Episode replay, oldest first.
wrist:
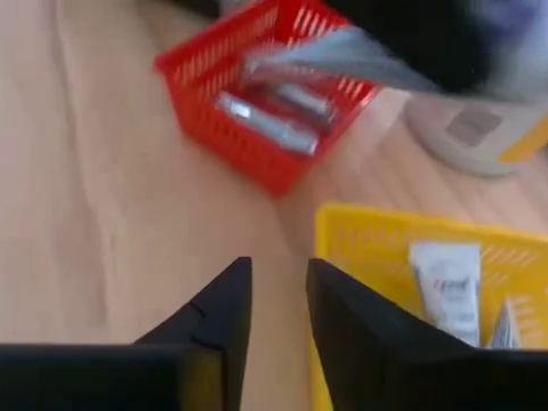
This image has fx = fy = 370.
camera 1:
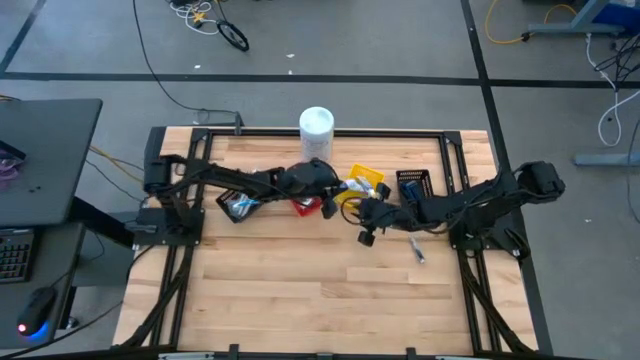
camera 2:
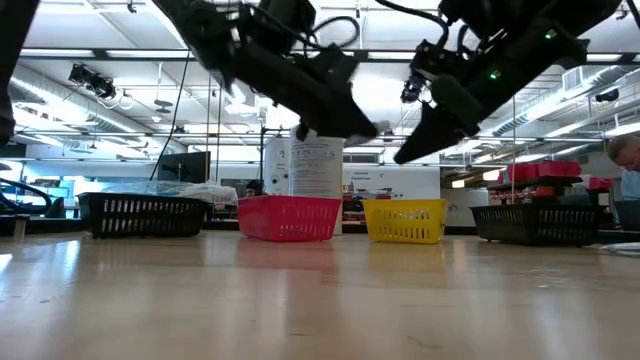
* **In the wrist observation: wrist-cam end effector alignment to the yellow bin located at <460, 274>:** 4 inches right, then 2 inches down
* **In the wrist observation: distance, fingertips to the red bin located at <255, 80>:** 8 inches
